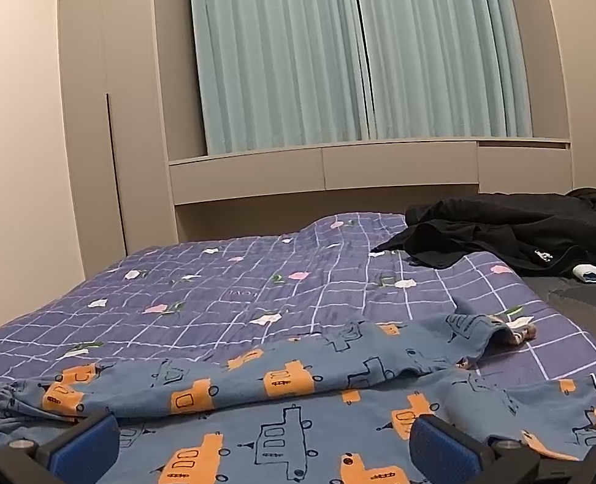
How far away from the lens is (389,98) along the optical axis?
89.59 inches

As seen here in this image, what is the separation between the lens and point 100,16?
1917mm

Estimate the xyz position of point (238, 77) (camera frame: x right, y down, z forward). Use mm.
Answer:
(-310, -908, 2369)

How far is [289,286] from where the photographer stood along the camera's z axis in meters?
0.851

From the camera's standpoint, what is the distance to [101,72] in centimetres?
196.4

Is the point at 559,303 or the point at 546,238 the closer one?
the point at 559,303

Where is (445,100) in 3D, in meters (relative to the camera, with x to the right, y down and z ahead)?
(0.775, -0.756, 2.235)

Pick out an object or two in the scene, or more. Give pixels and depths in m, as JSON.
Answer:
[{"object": "crumpled black garment", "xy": [534, 232], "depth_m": 0.928}]

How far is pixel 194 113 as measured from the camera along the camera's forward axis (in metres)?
2.388

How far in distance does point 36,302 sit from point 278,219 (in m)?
1.166

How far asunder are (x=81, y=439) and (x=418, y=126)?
93.56 inches

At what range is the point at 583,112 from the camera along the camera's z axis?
1.730 m

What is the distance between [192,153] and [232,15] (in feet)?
2.732

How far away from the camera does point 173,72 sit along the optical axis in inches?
82.97

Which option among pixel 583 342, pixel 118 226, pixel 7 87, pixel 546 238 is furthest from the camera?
pixel 118 226

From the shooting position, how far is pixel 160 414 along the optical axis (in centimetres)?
37.7

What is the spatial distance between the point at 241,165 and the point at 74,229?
90.5 cm

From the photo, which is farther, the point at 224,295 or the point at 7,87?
the point at 7,87
